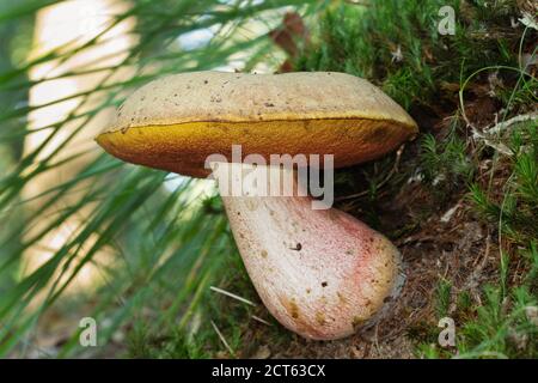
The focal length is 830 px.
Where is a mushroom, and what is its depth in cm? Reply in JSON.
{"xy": [288, 228], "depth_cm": 34.5}
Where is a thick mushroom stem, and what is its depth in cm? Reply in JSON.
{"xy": [310, 259], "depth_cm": 34.1}
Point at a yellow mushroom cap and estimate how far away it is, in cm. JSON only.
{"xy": [255, 120], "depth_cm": 29.0}
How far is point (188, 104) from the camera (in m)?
0.296
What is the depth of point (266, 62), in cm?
43.8
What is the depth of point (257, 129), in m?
0.297
